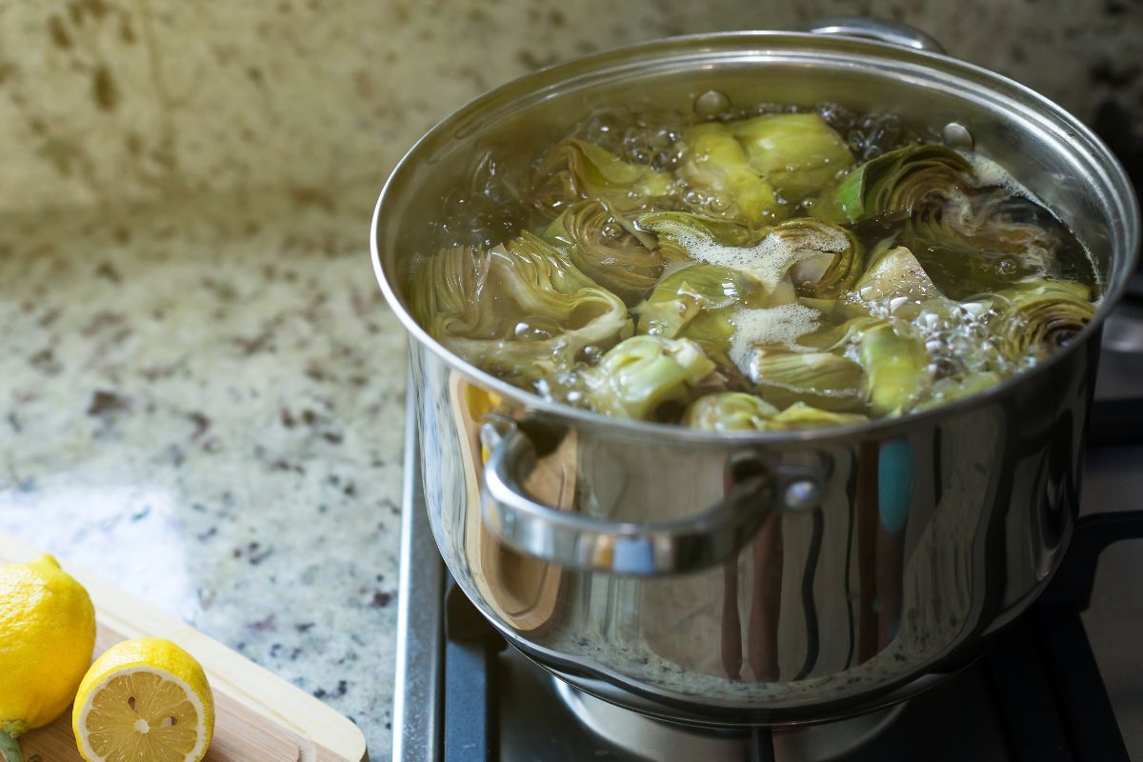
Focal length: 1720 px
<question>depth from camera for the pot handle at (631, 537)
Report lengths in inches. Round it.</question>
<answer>Approximately 20 inches</answer>
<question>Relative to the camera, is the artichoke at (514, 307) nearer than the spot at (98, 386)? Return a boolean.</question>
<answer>True</answer>
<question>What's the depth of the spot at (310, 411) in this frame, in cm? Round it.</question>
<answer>Approximately 86 centimetres</answer>
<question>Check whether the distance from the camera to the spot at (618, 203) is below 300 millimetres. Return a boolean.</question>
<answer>False</answer>
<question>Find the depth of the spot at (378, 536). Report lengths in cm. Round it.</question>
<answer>Approximately 79 centimetres</answer>
